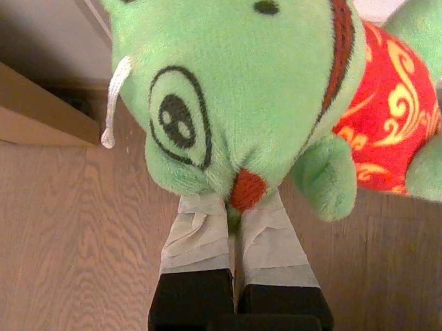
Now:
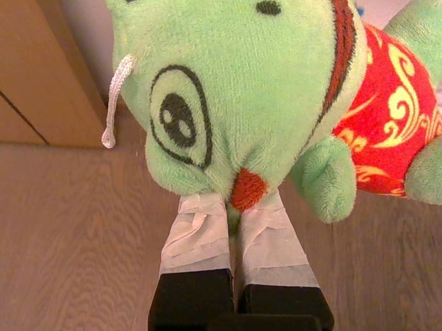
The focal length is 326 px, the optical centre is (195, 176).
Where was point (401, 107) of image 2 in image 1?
moved
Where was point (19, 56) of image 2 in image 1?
out of view
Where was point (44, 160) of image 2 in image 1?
[16, 161]
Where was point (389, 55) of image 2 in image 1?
moved
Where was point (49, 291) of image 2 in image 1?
[48, 312]
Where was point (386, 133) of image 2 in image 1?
moved
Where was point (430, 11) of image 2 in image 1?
moved
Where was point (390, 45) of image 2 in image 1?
moved
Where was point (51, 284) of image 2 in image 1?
[49, 305]
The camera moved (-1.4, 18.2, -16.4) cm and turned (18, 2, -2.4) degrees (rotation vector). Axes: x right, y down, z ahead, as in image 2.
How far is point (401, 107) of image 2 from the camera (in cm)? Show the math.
Same point in image 1: it moved, so can't triangulate
Estimated depth ≈ 12.4 cm
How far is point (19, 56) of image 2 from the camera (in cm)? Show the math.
Same point in image 1: out of view, so can't triangulate
Estimated depth ≈ 46.5 cm
